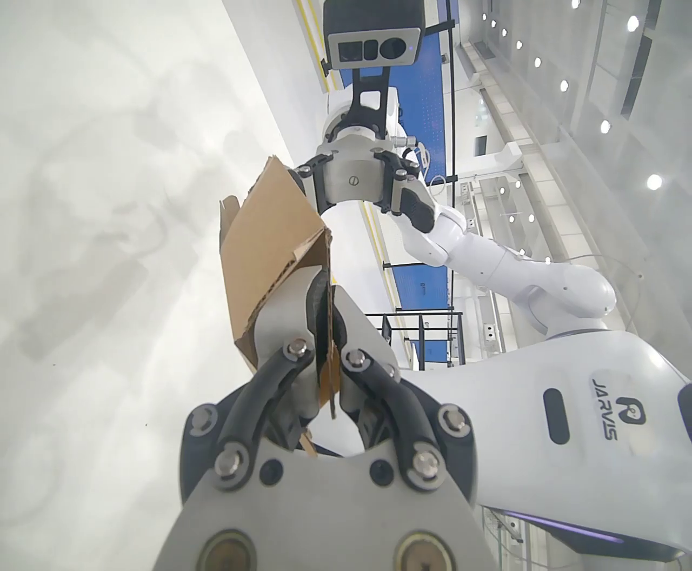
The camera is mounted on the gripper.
Relative to the camera, point <503, 55> sits at a depth of 4.987 meters.
Point <589, 169> has a depth from the camera of 3.987 meters.
As the crow flies, point <72, 86> to point <61, 93> is 0.014 meters.
Measured from the camera, point <72, 86> is 0.209 meters away.
